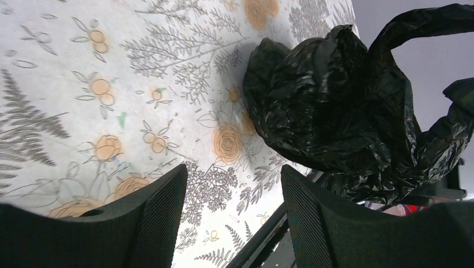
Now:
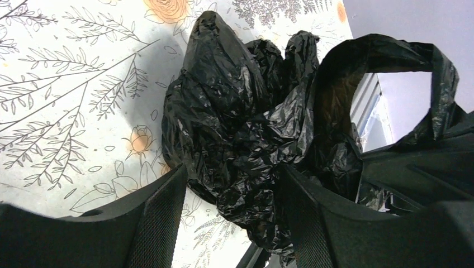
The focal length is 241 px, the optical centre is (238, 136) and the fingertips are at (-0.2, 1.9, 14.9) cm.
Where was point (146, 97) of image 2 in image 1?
[240, 69]
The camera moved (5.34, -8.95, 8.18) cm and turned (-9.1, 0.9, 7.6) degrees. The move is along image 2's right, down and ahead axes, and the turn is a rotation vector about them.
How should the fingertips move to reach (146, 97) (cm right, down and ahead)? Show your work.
Same point in image 1: (240, 69)
Lens distortion: small
Without the rotation = (240, 69) rotated by (9.1, -0.9, -7.6) degrees = (224, 26)
Parallax in x = 224 − 146 = 78 px
Pixels from centre = 224 − 238 = -14 px
Depth = (focal length × move right − pixels from centre × move ahead) ÷ parallax = (241 × 5.34 − (-14) × 8.18) ÷ 78 = (1286.94 − (-114.52)) ÷ 78 = 1401.46 ÷ 78 = 18.0 cm
Right of the camera = (x − centre x) × depth ÷ focal length = (146 − 238) × 18.0 ÷ 241 = -6.9 cm
Down from the camera = (y − centre y) × depth ÷ focal length = (97 − 136) × 18.0 ÷ 241 = -2.9 cm
From the fingertips = (right, down, depth) − fingertips = (-6.9, -2.9, 18.0) − (-0.2, 1.9, 14.9) = (-6.7, -4.8, 3.1) cm
Between the fingers? no
